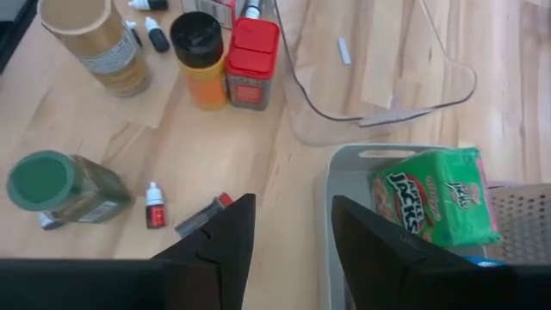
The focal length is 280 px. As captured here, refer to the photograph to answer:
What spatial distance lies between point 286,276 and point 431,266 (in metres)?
0.263

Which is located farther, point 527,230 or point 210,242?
point 527,230

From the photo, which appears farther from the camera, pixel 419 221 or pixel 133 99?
pixel 133 99

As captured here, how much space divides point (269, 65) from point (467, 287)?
255mm

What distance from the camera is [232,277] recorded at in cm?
6.8

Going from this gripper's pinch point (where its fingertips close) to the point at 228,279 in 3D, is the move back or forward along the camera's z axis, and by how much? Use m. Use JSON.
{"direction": "back", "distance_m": 0.045}

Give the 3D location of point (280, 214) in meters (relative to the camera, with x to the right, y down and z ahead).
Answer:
(0.008, 0.065, 0.314)

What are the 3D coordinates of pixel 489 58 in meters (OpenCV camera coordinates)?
(0.314, -0.142, 0.401)

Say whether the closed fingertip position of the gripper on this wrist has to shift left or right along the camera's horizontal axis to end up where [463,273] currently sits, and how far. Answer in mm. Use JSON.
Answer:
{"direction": "right", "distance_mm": 20}

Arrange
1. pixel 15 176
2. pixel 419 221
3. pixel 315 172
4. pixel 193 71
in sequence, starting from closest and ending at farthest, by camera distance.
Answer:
pixel 15 176 < pixel 419 221 < pixel 193 71 < pixel 315 172

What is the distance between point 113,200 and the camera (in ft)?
0.835

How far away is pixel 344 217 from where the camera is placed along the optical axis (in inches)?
3.58

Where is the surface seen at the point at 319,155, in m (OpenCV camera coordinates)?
(0.056, -0.002, 0.337)

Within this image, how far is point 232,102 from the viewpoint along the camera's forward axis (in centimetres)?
33.2

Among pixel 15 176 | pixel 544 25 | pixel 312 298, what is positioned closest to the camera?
pixel 15 176

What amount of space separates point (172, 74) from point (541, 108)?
19.82 inches

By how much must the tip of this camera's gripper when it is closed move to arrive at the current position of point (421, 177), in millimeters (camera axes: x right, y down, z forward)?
(115, -1, 128)

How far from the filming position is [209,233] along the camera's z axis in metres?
0.071

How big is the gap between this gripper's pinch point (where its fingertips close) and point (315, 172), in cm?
22.5

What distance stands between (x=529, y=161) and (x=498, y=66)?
0.463 feet

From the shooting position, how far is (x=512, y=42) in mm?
414

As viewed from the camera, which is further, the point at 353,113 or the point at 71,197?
the point at 353,113

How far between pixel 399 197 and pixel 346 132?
112 mm

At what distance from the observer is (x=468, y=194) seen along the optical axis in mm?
205

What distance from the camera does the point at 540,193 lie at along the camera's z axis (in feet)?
0.882

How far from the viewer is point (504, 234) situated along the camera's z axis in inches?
11.47

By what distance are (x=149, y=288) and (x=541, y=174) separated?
1.603 feet
